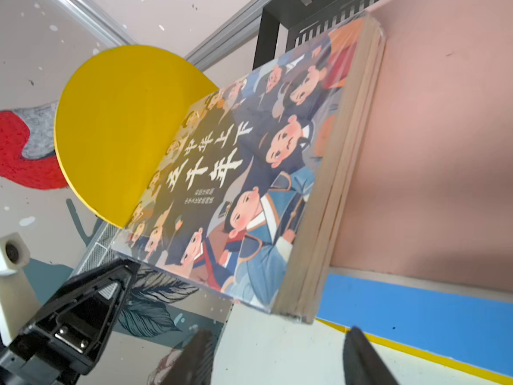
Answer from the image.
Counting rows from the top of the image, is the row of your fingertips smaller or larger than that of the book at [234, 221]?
Larger.
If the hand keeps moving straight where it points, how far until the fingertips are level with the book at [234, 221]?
7.4 cm.
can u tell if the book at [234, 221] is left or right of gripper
Left.
